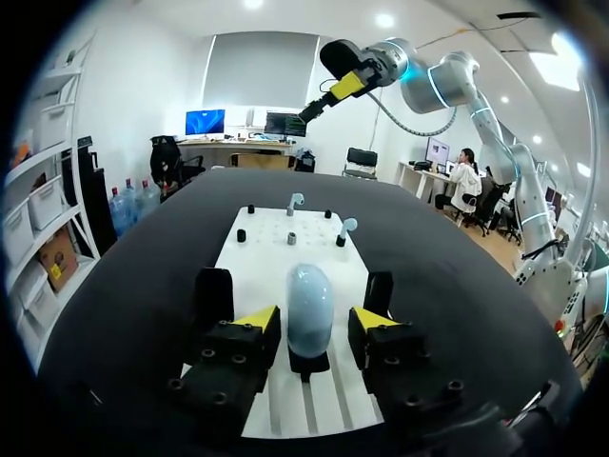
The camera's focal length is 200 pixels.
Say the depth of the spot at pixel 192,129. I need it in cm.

200.7 cm.

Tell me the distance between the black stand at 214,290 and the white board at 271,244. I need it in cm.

11.9 cm.

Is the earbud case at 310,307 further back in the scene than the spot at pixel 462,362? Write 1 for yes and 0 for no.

0

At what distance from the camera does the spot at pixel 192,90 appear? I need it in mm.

1900 mm.

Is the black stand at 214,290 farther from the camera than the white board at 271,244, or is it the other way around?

The white board.

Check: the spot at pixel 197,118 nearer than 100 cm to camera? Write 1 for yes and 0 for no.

0

